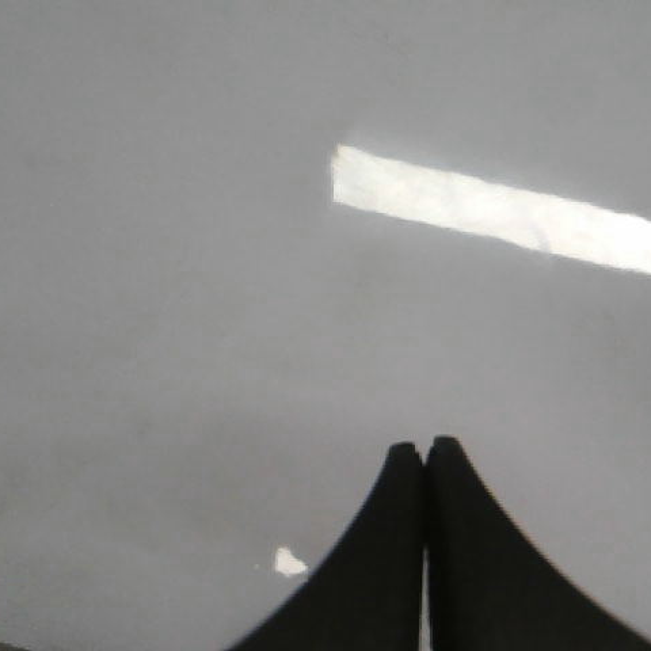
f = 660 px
Is the board at [189, 339] to your left, gripper-wise? Return a boolean. Answer: True
remaining fingertip advance to the board at [189, 339]? Answer: The forward distance from the fingertips along the approach axis to the board at [189, 339] is 9.0 centimeters.
